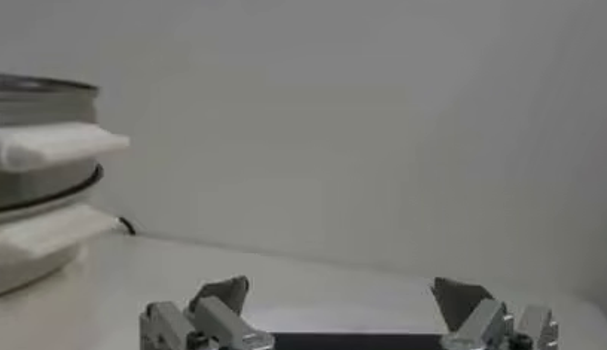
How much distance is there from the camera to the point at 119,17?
653 mm

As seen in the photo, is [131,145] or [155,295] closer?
[155,295]

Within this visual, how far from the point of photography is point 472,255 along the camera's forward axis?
607mm

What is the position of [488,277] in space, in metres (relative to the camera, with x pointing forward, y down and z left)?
(0.609, 0.130, -0.235)

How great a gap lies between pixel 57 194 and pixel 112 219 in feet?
0.141

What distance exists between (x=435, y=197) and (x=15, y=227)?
455 mm

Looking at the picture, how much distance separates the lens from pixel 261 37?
24.23 inches

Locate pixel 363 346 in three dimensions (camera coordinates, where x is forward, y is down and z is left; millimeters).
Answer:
(158, 56, -20)

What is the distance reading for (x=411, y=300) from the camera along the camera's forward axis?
0.568 meters

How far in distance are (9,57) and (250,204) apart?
1.329 feet

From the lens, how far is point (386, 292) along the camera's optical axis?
22.90 inches

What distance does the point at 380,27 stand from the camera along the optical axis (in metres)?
0.580

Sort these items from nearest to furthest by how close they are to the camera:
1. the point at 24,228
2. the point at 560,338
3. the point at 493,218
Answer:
the point at 24,228
the point at 560,338
the point at 493,218

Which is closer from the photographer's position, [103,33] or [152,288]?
[152,288]

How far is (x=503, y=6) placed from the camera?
544mm

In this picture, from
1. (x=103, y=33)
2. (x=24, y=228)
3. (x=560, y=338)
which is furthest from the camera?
(x=103, y=33)

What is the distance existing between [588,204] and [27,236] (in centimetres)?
57.1

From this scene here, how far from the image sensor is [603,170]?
55.3 cm

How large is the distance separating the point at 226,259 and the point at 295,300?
13.5cm

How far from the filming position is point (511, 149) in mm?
571

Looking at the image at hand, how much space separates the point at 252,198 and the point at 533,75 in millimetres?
379

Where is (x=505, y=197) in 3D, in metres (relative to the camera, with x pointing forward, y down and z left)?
(0.583, 0.027, -0.245)

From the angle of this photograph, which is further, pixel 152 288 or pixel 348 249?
pixel 348 249
